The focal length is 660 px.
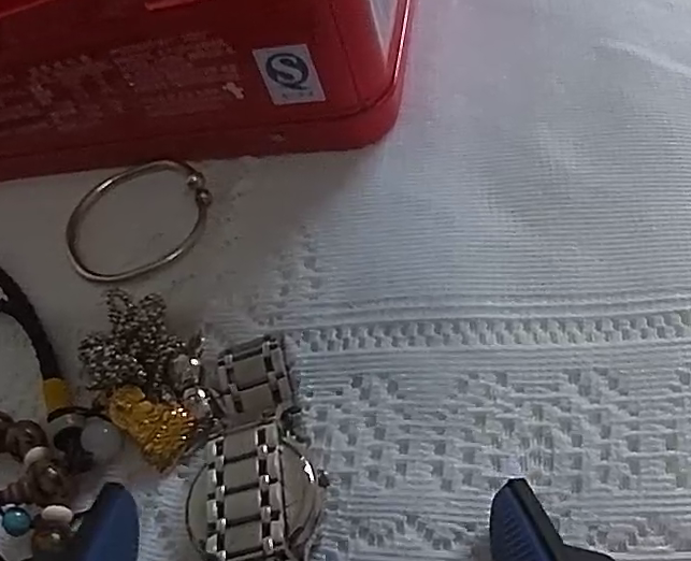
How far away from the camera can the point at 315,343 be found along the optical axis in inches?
6.18

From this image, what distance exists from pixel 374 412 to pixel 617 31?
14.4 centimetres

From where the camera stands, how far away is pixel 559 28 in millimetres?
196

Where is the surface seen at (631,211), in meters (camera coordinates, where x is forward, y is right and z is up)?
(0.154, 0.072, 0.018)

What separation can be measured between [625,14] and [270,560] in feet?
0.636

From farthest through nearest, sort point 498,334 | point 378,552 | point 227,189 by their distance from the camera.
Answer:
point 227,189, point 498,334, point 378,552

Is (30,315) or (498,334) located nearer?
(498,334)

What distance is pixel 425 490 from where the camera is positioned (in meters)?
0.130

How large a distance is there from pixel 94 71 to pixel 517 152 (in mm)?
120

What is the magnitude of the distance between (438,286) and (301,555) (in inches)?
2.75

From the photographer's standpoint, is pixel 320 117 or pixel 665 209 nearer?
pixel 665 209

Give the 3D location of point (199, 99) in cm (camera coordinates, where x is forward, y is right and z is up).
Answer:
(17.9, -4.1, 5.2)

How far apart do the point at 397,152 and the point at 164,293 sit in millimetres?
75

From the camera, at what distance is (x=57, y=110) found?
18.8 cm

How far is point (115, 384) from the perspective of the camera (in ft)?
0.518

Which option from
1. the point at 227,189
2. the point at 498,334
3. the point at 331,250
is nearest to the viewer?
the point at 498,334

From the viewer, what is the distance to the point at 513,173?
0.169 metres

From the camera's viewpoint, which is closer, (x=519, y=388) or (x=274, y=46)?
(x=519, y=388)

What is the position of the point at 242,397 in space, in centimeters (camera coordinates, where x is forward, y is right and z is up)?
(14.9, -2.4, -2.7)

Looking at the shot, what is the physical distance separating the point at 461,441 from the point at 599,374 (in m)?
0.033

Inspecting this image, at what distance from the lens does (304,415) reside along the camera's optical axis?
0.147 m

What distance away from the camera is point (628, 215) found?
0.505ft

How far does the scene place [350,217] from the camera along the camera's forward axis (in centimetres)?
17.5
